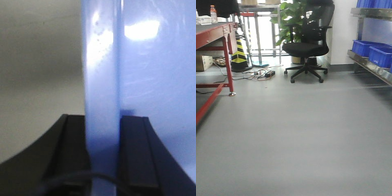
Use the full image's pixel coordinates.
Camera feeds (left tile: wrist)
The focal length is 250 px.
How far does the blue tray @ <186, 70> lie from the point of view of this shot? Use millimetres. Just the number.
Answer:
139
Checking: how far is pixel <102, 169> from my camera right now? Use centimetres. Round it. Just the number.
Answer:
9
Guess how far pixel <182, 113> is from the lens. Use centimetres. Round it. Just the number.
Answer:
15
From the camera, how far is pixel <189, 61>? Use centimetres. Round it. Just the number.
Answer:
14
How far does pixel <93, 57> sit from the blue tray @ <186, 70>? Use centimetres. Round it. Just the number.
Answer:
7
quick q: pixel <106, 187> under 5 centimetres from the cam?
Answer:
no
